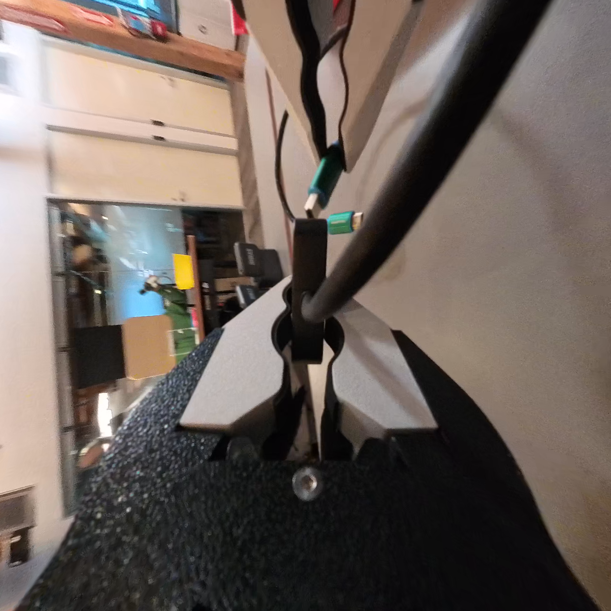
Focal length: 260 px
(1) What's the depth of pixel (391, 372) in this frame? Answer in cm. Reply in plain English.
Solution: Pixel (391, 372) appears at a camera distance of 7.8 cm.
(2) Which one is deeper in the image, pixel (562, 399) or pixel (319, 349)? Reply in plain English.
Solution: Of pixel (319, 349) and pixel (562, 399), the one sitting further away is pixel (562, 399).
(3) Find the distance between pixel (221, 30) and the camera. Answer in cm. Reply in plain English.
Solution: The distance from the camera to pixel (221, 30) comes out to 336.7 cm.
